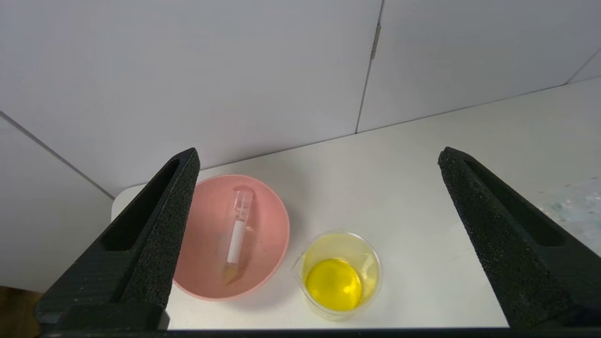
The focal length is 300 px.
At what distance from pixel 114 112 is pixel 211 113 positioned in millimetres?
105

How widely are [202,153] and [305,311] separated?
0.845ft

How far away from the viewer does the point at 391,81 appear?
41.5 cm

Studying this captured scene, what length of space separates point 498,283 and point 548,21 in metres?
0.468

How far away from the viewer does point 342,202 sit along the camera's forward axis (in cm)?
44.6

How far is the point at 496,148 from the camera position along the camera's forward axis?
1.579 ft

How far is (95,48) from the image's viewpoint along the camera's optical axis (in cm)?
26.6

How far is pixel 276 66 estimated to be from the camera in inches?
13.34

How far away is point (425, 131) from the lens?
0.503 meters

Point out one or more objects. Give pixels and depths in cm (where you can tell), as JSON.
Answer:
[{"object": "bowl", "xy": [267, 220], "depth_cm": 39.8}, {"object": "beaker", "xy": [338, 275]}]

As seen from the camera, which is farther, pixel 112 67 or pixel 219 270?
pixel 219 270

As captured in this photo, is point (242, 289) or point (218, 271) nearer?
point (242, 289)

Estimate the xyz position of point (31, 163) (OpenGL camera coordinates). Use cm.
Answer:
(-31.9, 0.4, -36.0)

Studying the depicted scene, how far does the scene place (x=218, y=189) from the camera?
0.399m

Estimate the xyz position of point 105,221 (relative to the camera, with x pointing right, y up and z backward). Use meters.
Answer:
(-0.339, -0.097, -0.531)

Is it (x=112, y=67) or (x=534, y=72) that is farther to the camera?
(x=534, y=72)

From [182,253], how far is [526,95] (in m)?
0.616

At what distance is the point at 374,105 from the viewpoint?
0.449m
